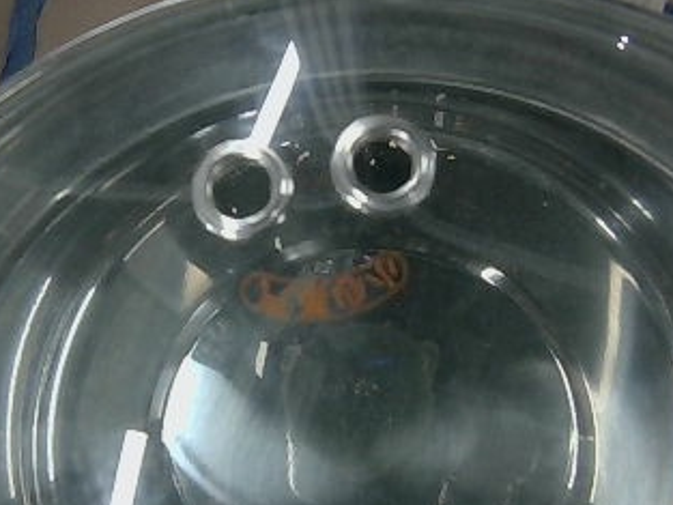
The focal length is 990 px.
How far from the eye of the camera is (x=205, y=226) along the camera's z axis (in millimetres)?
225

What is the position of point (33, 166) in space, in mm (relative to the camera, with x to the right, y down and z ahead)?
(-60, -17, 197)

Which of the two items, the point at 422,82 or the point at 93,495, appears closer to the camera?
the point at 422,82

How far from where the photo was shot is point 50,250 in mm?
210

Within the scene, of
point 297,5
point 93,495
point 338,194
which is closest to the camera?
point 297,5

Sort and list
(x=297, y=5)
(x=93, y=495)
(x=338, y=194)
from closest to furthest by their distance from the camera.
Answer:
(x=297, y=5) → (x=338, y=194) → (x=93, y=495)

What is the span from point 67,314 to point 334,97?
78 millimetres

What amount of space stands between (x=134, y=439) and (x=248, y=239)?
0.060 meters

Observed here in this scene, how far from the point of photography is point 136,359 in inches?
9.34

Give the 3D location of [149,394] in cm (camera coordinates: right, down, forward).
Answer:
(-4.6, 3.5, 24.2)

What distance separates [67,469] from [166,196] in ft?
0.234

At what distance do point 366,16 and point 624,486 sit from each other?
143 millimetres

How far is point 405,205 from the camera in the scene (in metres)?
0.227

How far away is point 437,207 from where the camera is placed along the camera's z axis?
0.765 ft

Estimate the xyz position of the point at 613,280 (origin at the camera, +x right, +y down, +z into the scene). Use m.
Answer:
(0.065, 0.007, 0.233)

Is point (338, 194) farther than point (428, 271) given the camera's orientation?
No

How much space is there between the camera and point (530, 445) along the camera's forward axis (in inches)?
9.99

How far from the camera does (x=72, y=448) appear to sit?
0.233 m

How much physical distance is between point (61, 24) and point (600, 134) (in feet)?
0.631

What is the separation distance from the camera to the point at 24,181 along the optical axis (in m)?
0.198

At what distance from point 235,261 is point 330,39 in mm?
64

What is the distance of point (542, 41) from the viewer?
0.628ft

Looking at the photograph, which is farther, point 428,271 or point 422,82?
point 428,271
